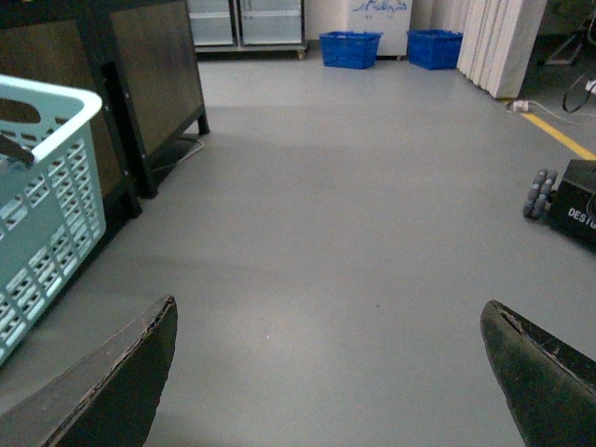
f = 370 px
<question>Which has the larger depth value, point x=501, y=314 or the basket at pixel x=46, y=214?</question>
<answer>the basket at pixel x=46, y=214</answer>
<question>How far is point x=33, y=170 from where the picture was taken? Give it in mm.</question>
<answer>334 mm</answer>
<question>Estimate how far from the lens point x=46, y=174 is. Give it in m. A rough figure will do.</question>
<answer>0.35 m</answer>
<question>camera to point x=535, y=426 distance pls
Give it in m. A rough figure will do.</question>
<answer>0.08 m</answer>
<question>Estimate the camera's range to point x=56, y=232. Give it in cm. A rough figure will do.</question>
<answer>40 cm</answer>
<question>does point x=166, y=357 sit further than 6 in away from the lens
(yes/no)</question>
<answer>no</answer>
